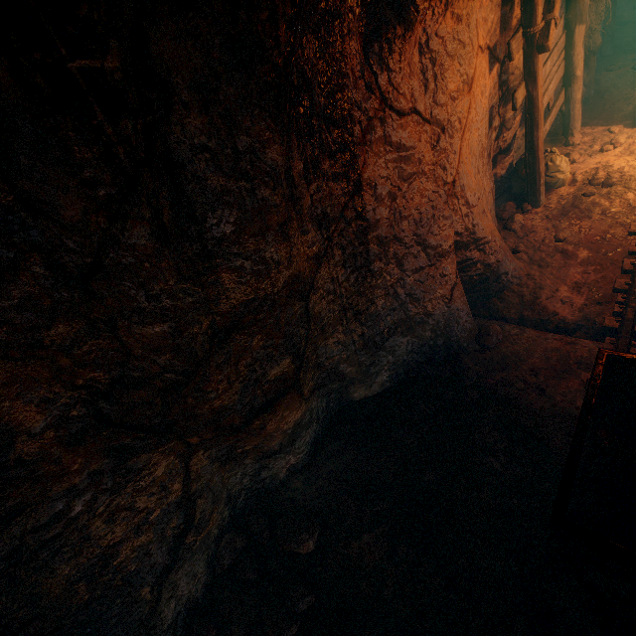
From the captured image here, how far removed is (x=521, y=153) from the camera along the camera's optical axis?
761 cm

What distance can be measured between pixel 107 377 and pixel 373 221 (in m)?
2.86

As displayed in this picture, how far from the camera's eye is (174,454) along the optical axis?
2609mm

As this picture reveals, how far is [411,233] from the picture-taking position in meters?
4.09

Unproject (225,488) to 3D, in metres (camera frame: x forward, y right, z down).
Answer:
(3.22, -0.94, 1.73)

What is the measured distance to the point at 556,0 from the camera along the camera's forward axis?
436cm

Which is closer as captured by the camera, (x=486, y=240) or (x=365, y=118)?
(x=365, y=118)

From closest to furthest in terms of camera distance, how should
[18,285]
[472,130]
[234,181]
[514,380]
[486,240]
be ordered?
[18,285] < [234,181] < [514,380] < [472,130] < [486,240]

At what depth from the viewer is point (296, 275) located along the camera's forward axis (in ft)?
9.11

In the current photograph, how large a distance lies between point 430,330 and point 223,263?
3.41 m

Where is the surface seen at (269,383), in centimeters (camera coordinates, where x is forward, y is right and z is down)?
(295, -45, 60)

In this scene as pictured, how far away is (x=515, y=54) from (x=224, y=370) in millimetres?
5827

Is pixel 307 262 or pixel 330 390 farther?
pixel 330 390

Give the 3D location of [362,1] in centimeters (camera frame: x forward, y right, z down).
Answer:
(260, 36, -259)

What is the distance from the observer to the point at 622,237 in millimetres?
5156

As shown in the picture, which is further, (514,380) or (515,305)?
(515,305)

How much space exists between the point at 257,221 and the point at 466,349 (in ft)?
12.5

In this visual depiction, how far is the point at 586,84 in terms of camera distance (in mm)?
7316

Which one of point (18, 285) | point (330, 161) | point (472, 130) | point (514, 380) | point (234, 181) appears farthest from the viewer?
point (472, 130)

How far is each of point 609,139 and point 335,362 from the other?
783 centimetres

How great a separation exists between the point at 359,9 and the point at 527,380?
4363mm

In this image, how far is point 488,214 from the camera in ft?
17.8

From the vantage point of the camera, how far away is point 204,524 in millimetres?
2949
